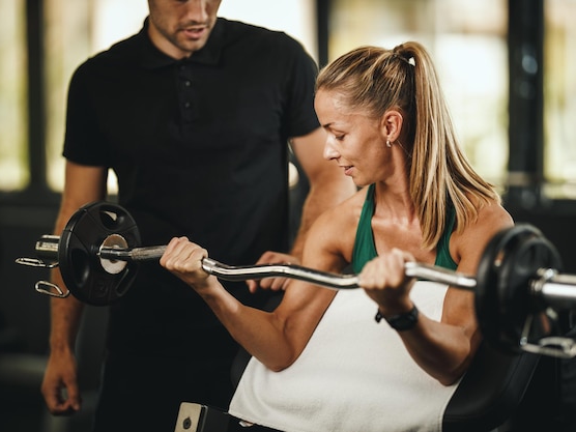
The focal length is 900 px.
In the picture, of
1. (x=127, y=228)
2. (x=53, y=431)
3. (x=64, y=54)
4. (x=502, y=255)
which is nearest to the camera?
(x=502, y=255)

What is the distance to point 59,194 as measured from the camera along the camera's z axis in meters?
5.14

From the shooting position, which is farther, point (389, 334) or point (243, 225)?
point (243, 225)

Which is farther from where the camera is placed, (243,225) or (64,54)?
(64,54)

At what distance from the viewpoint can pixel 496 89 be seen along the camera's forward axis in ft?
13.3

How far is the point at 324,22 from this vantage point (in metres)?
4.45

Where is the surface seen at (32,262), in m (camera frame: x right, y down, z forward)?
(-0.51, 0.09, 1.79)

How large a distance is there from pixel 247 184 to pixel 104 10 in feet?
10.7

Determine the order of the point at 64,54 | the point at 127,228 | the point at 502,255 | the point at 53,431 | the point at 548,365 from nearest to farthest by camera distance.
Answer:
the point at 502,255, the point at 548,365, the point at 127,228, the point at 53,431, the point at 64,54

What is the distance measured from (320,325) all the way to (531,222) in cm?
229

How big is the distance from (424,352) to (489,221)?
298 mm

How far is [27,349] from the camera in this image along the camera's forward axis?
5063 millimetres

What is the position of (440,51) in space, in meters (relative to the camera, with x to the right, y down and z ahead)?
(0.71, -0.77, 4.17)

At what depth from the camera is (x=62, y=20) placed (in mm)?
5151

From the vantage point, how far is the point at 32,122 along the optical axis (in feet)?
17.2

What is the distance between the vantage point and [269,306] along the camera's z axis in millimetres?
1869

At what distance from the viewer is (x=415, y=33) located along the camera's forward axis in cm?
425

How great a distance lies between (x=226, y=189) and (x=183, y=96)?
0.23 m

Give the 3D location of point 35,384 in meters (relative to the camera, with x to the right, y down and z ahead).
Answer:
(-1.21, 0.81, 4.33)

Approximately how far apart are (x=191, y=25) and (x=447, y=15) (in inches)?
97.5

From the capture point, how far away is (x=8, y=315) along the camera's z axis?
513cm

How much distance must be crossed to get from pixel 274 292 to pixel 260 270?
0.50 metres

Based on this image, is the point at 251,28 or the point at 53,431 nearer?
the point at 251,28
